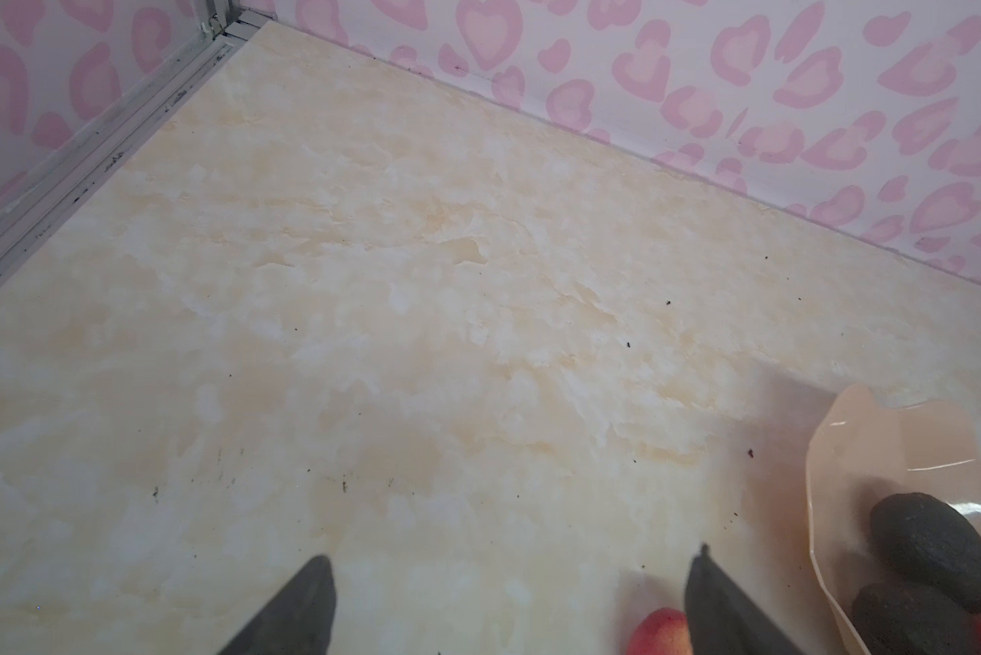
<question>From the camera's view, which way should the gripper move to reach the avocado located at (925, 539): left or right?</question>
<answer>Right</answer>
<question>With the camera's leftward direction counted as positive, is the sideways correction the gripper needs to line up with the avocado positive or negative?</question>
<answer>Negative</answer>
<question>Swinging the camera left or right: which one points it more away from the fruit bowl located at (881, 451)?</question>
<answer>Left</answer>
